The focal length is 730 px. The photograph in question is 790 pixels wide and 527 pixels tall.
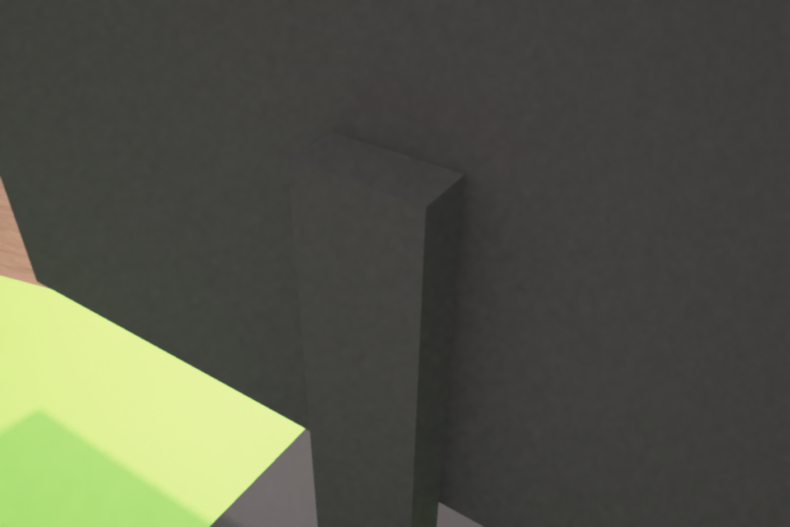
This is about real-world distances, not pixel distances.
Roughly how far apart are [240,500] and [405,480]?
0.614ft

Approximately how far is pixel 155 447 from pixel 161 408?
0.036m

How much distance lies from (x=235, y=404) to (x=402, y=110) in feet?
1.137

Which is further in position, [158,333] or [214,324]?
[158,333]

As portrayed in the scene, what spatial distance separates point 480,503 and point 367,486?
5.2 cm

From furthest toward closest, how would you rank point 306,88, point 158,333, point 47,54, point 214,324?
point 158,333 > point 214,324 > point 47,54 > point 306,88

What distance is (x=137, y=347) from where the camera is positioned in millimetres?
580

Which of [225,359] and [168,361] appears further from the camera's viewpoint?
[168,361]

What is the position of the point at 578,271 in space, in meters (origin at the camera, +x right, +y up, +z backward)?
(0.060, -0.003, -0.239)

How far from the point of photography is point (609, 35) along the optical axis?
0.640 ft

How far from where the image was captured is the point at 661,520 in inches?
10.78

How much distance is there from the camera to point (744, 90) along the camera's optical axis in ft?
0.602

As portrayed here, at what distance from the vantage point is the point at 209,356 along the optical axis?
404 millimetres

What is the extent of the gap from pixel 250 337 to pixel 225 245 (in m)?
0.054

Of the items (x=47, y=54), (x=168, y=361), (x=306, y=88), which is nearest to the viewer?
(x=306, y=88)

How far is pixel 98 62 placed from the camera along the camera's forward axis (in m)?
0.327

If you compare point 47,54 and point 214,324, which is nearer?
point 47,54

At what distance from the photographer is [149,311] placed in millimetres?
417

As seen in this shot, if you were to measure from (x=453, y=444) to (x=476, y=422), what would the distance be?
0.022 m

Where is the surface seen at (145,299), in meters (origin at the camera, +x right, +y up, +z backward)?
(-0.140, -0.020, -0.412)

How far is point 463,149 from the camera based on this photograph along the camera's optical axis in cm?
24.0

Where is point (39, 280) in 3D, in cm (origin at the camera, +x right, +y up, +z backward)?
(-23.3, -1.1, -48.0)

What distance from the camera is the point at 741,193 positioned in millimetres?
197
